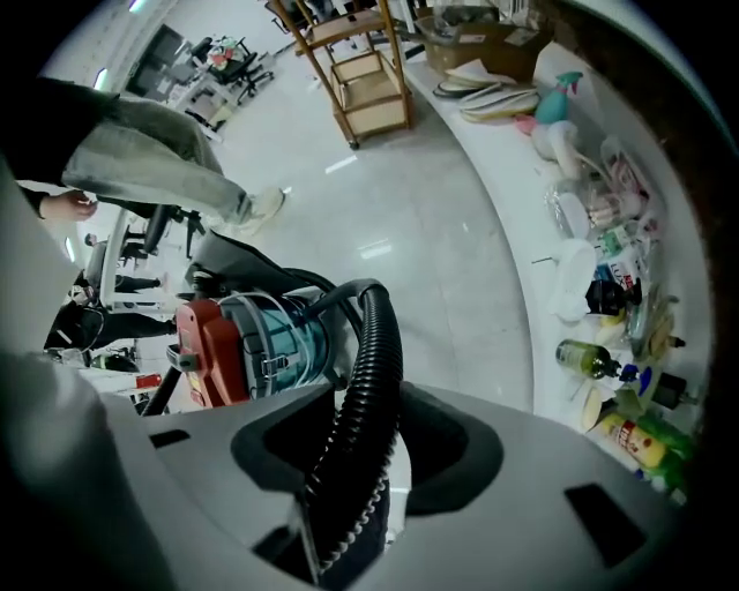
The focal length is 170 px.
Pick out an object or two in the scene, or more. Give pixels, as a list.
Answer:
- wooden trolley (364, 70)
- hose (377, 348)

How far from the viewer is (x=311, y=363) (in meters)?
0.46

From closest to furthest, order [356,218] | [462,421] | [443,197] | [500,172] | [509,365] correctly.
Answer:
[462,421] → [500,172] → [509,365] → [443,197] → [356,218]

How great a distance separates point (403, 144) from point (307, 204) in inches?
18.65

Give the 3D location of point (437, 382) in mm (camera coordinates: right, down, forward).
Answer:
(217, 256, 499)

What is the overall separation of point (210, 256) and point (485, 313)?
0.74 metres

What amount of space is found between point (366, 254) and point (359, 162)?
41.7 centimetres

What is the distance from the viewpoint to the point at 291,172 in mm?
742

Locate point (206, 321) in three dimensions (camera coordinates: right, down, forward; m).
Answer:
(-0.302, 0.038, 0.256)

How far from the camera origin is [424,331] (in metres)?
0.52

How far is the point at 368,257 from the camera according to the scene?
0.59 m

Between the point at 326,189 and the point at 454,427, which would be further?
the point at 326,189

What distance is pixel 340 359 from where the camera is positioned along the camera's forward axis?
2.009 ft

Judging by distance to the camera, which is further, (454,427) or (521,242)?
(521,242)

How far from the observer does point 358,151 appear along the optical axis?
616mm

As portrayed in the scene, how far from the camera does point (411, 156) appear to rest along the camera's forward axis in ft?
1.77

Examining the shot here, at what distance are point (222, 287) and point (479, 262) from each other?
71.1 centimetres

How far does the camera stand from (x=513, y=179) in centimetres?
28.7
